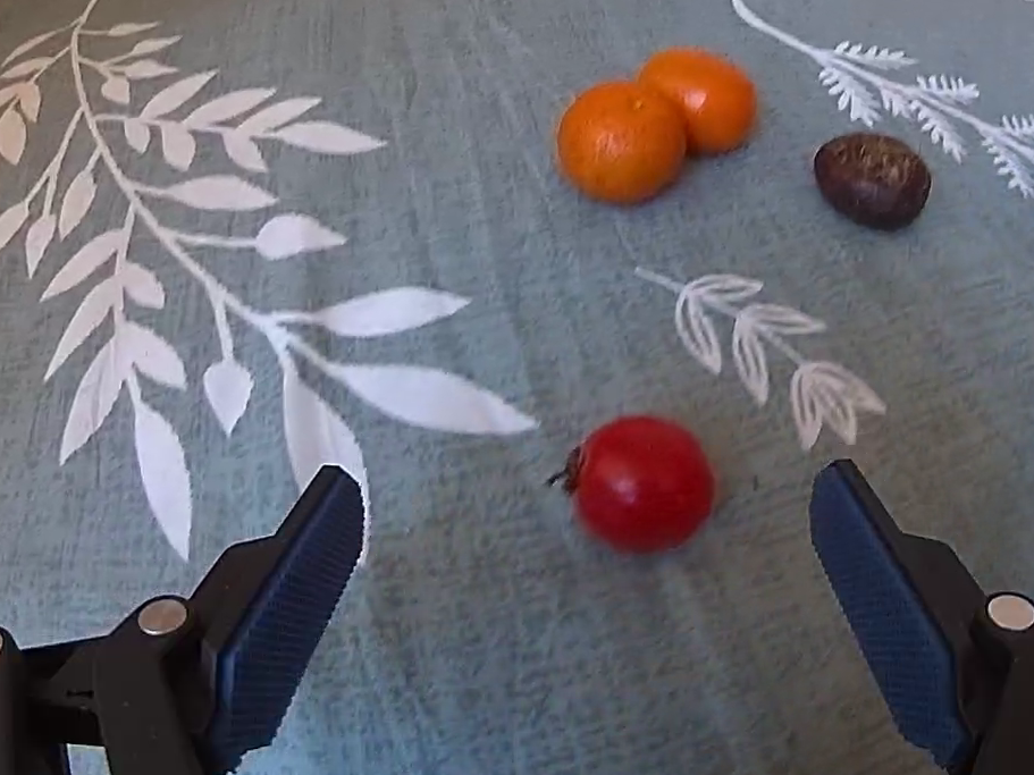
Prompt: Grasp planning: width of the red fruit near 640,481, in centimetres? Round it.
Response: My estimate is 3 cm.

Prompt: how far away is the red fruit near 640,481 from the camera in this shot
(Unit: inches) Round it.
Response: About 5 in from the camera.

